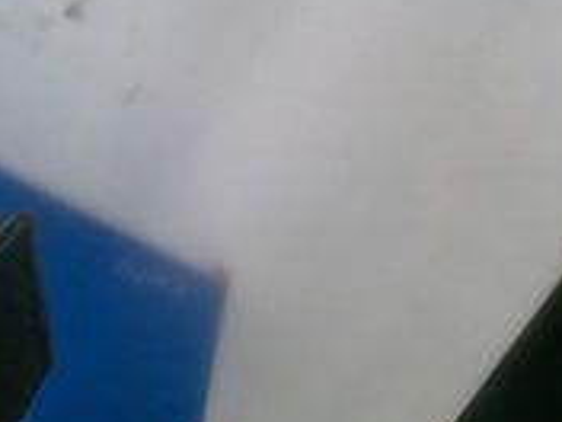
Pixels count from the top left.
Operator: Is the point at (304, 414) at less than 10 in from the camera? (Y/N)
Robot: N
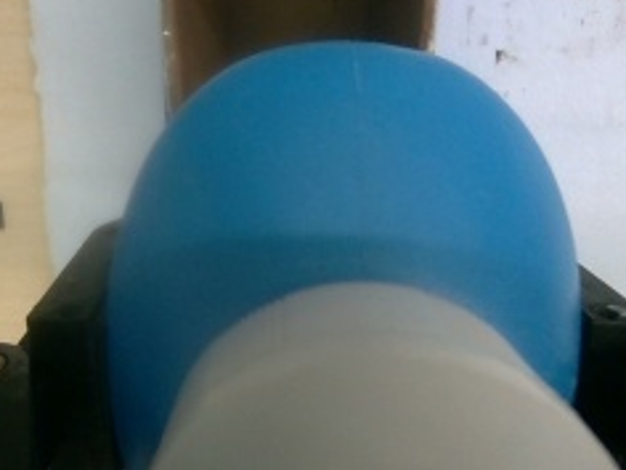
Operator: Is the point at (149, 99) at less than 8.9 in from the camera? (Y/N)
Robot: N
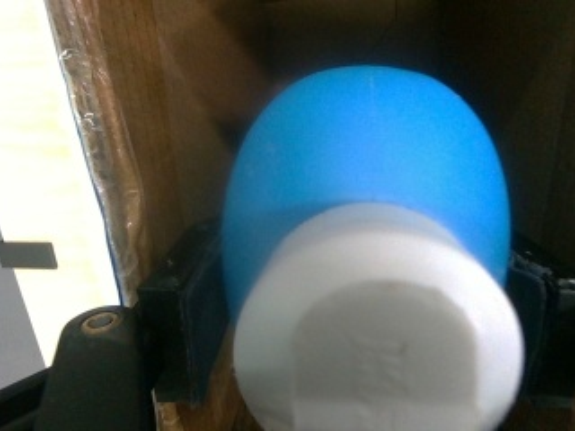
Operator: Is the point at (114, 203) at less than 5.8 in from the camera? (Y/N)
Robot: Y
